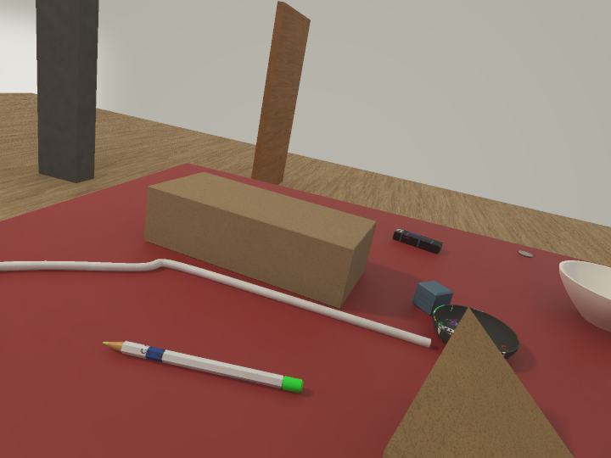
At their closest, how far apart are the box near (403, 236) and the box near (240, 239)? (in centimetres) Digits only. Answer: 12.5
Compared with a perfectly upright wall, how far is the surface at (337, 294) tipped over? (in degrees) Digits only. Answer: 0
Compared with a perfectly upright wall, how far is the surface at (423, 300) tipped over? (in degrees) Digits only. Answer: 0
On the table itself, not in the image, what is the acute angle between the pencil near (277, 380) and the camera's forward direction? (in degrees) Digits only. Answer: 88
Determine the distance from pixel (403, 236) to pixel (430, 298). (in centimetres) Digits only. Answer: 17.7
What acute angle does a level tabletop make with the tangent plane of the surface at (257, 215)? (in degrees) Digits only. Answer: 2
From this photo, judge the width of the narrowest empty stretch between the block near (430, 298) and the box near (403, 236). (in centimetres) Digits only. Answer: 13.6
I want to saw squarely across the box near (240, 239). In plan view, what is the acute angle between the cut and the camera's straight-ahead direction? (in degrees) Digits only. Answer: 20
